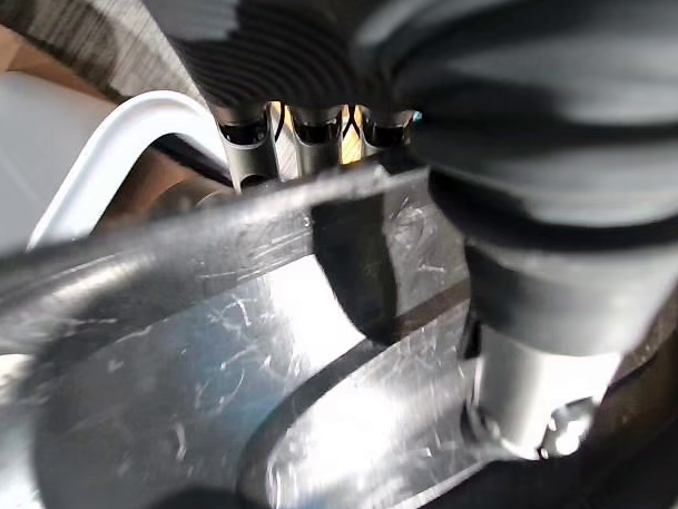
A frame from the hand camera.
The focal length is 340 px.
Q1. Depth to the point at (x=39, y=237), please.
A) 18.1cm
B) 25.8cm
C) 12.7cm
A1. B)

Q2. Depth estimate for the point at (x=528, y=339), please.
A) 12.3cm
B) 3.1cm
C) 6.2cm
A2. C)

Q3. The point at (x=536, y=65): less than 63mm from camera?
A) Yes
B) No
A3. A)

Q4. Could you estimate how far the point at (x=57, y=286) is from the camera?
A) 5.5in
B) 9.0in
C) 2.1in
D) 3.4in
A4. D)

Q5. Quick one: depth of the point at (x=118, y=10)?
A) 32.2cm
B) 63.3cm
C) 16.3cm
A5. B)

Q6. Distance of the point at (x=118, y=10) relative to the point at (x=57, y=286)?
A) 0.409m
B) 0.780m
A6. B)

